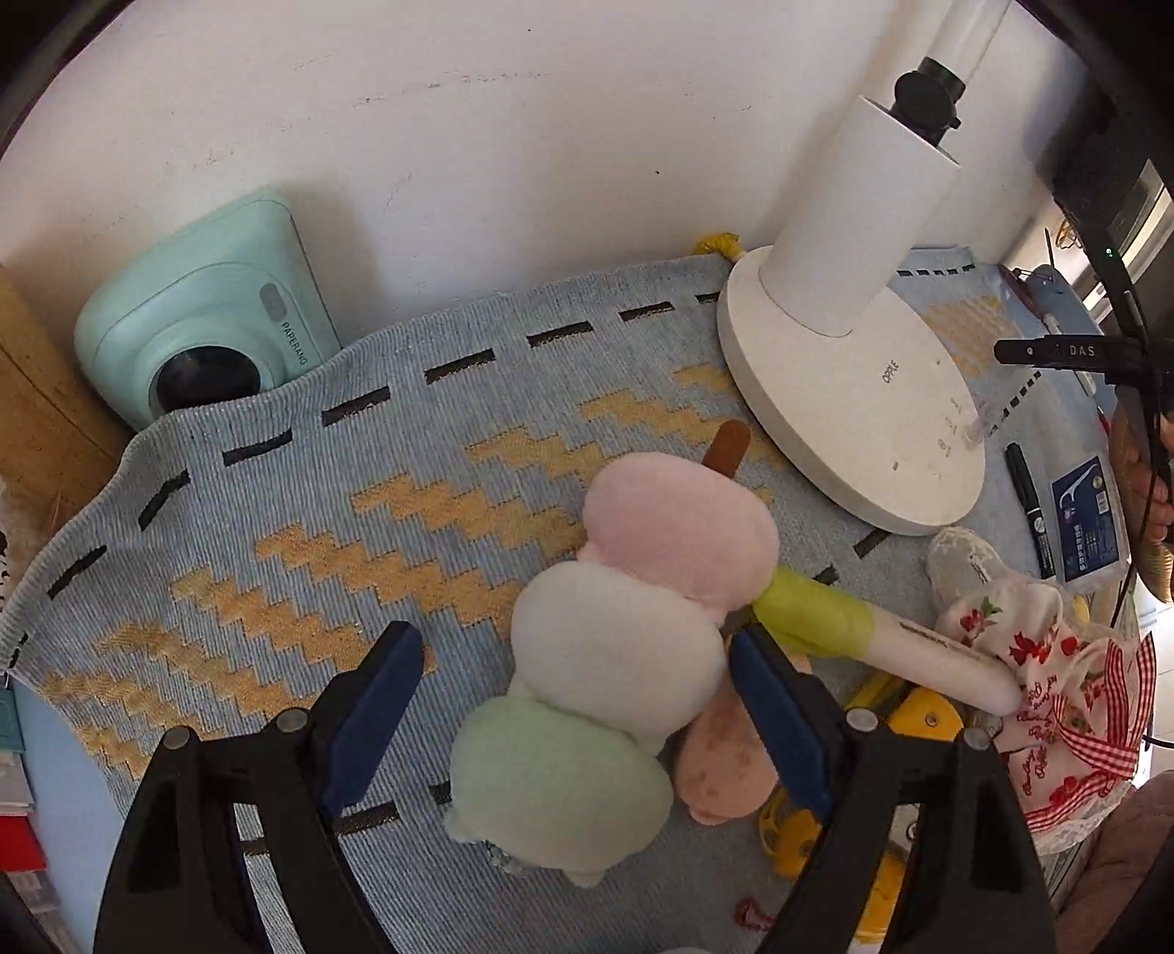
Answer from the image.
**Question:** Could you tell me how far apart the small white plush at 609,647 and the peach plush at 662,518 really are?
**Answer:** 0.034 m.

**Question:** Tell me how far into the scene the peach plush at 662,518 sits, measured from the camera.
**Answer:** 0.111 m.

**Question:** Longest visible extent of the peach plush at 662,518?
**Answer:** 0.054 m.

